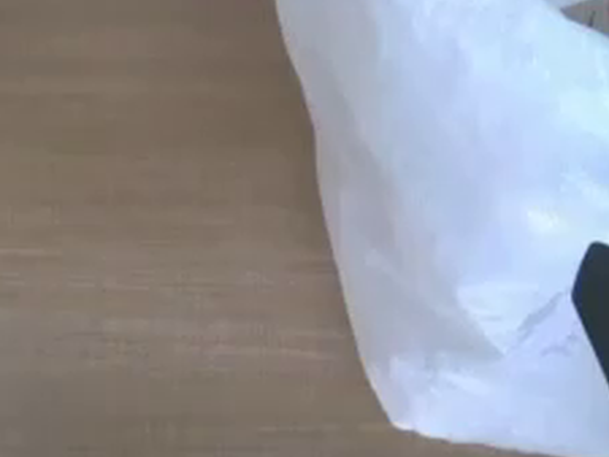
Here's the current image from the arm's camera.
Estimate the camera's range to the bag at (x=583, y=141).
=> 31.5 centimeters
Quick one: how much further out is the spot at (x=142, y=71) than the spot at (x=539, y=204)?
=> 22.8 centimeters
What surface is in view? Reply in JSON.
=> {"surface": "brown wood-grain surface"}
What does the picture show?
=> A crumpled, white, plastic-like sheet or bag lies on a brown wood-grain surface, with a dark object poking in at the right edge.
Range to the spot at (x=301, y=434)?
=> 41.3 centimeters
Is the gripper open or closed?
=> It can't be determined, as only a dark piece that may be part of the gripper is visible at the right edge.
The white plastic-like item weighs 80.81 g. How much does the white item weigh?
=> The white item weighs 80.81 g.
